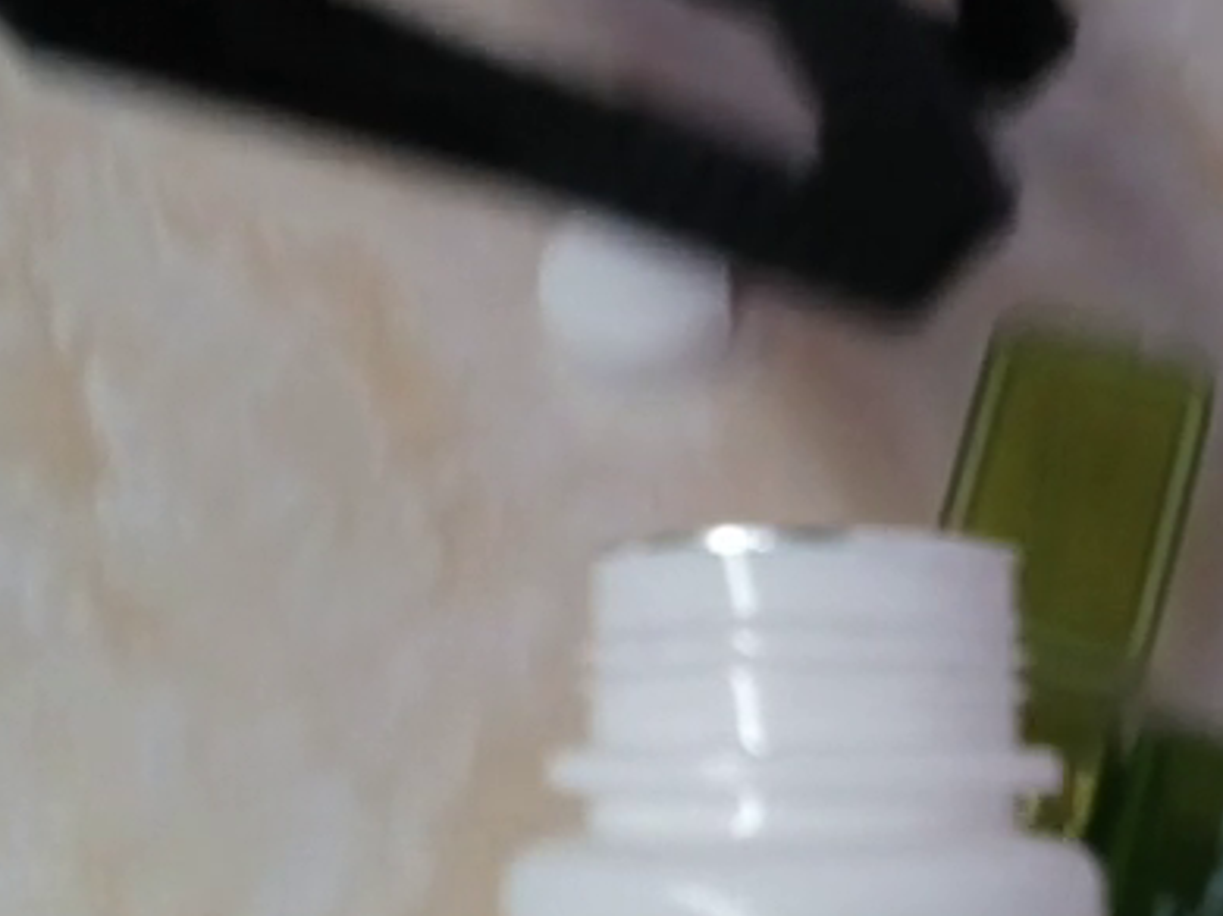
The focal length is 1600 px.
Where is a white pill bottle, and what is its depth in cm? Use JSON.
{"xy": [804, 770], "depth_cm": 7.7}
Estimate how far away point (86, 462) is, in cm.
23.1
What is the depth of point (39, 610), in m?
0.215
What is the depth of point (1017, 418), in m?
0.194
